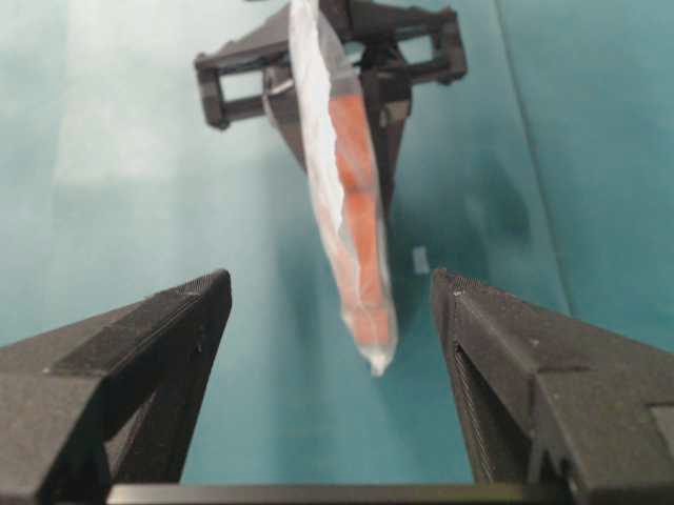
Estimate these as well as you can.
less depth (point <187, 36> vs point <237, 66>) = Point <237, 66>
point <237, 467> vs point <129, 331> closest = Point <129, 331>
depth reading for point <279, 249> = 0.439 m
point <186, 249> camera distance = 0.445 m
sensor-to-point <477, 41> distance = 0.488 m
